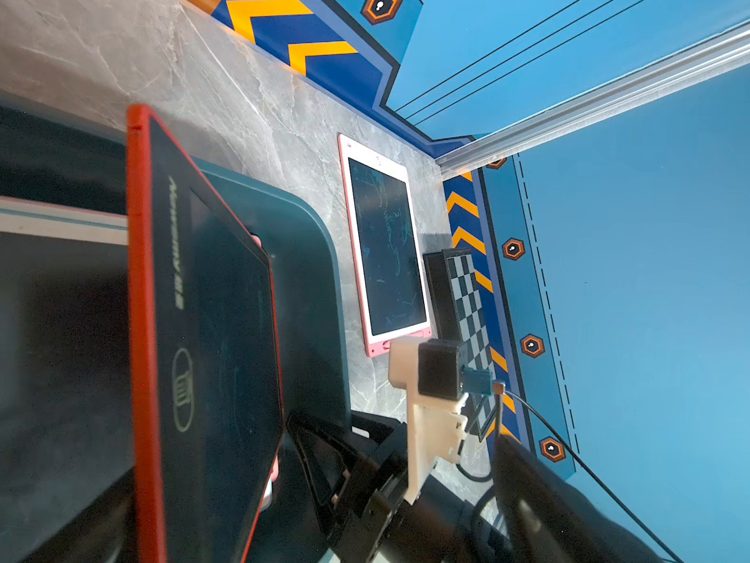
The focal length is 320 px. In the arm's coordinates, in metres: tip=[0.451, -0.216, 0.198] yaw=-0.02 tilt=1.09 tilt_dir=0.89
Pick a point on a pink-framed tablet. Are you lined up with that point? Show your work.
Pink-framed tablet: at (387, 251)
Spot straight below the gripper: (238, 436)
Offset right in the image ≈ 0.307 m
Offset up in the image ≈ 0.197 m
Image right, in the arm's axes = (cos(yaw), sin(yaw)) = (cos(-0.02), sin(-0.02)) = (1.000, -0.020)
Image up, in the arm's axes = (-sin(yaw), cos(yaw)) = (0.020, 1.000)
Move = offset right × image right + offset up × image up = 0.307 × (1.000, -0.020) + 0.197 × (0.020, 1.000) = (0.311, 0.191) m
Target = tip + move = (0.451, -0.216) + (0.311, 0.191) = (0.762, -0.025) m
Distance to move = √(0.311² + 0.191²) = 0.365 m
Lined up (within 0.02 m)? 0.365 ≥ 0.02, so no
